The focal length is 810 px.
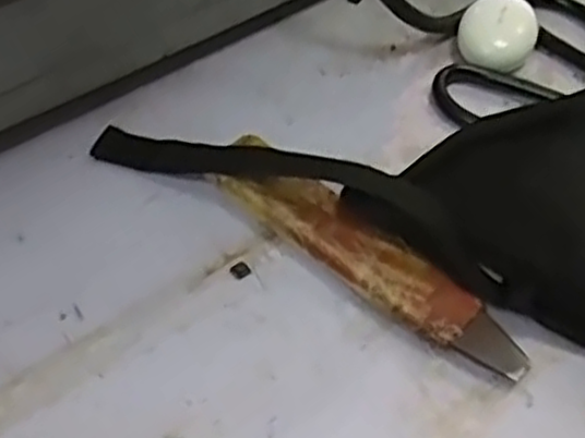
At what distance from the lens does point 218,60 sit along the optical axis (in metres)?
0.51

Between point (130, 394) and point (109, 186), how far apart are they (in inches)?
4.78

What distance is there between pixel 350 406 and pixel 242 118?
185mm

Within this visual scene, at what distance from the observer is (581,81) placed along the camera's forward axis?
500 mm

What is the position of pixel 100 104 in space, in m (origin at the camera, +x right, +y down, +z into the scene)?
(-0.111, -0.067, 0.473)

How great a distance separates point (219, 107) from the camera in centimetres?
47.2

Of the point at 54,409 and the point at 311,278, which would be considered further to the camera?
the point at 311,278

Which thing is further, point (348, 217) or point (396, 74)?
point (396, 74)

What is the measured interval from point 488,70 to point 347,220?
15.1 cm

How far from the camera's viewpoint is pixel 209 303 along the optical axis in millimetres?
388

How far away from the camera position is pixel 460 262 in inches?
15.13

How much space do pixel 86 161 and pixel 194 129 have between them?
0.06 m

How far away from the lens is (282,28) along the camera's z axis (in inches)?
20.78

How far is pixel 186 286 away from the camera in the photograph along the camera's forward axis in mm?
395

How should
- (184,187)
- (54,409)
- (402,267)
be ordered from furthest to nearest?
1. (184,187)
2. (402,267)
3. (54,409)

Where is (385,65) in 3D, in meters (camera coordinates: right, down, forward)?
(0.058, -0.095, 0.506)

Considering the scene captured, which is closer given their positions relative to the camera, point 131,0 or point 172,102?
point 131,0

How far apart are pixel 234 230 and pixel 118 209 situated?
0.06m

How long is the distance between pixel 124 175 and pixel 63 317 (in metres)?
0.09

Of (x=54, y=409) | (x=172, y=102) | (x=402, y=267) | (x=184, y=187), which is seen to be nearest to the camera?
(x=54, y=409)

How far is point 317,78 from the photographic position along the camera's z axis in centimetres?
49.2

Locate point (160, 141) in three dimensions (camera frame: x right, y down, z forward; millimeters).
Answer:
(-73, -43, 449)

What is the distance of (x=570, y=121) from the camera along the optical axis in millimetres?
377
